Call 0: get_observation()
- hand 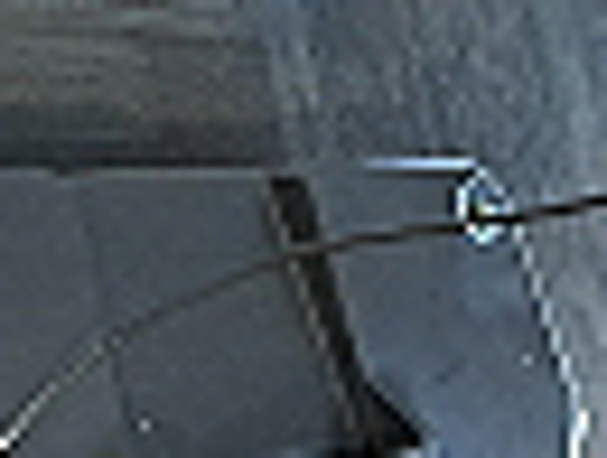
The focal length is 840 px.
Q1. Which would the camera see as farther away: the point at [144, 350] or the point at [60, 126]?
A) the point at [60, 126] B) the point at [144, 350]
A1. A

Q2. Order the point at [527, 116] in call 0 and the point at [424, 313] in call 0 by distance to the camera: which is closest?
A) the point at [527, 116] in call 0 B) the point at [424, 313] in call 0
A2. B

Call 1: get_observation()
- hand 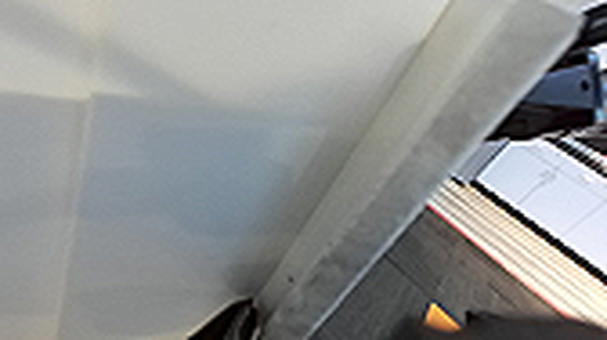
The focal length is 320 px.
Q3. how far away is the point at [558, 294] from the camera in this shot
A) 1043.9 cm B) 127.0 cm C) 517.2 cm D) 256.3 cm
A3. D

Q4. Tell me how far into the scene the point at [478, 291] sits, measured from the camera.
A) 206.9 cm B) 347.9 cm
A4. A

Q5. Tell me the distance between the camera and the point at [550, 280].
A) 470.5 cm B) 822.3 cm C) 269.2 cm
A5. C

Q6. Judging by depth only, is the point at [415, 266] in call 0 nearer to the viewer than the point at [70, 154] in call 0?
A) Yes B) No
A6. A

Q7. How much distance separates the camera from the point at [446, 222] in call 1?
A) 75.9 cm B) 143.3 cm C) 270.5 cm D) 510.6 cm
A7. C

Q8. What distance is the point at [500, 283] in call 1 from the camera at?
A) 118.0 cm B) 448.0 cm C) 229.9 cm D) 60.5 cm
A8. C

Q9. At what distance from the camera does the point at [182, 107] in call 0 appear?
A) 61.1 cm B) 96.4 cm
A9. B

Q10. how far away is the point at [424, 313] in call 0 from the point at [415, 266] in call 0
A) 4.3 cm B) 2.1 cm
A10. A

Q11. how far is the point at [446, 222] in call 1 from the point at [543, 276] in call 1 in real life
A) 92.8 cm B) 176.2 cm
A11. A

